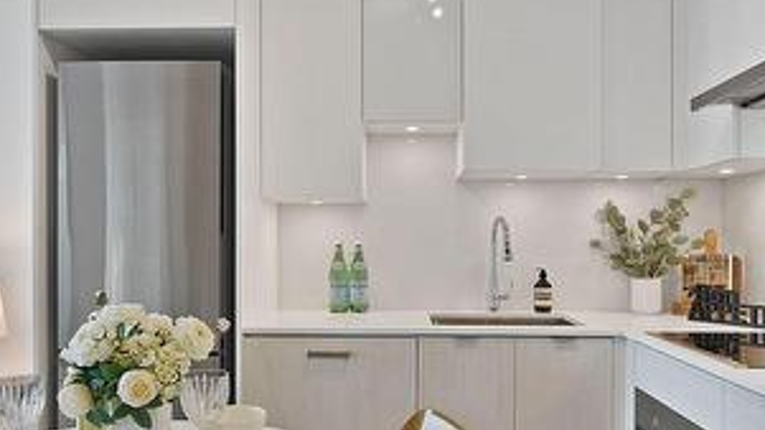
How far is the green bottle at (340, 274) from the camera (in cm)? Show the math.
Endpoints: (340, 242), (340, 313)
Actual span ≈ 30.3 cm
Span in pixels = 313 − 242 = 71 px
Focal length ≈ 700 px
Distance from the camera = focal length × actual span / span in pixels = 700 × 30.3 / 71 = 298.7 cm
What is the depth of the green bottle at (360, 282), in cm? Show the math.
Endpoints: (358, 243), (359, 313)
Actual span ≈ 30.2 cm
Span in pixels = √((359 − 358)² + (313 − 243)²) = 70 px
Distance from the camera = focal length × actual span / span in pixels = 700 × 30.2 / 70 = 302.0 cm
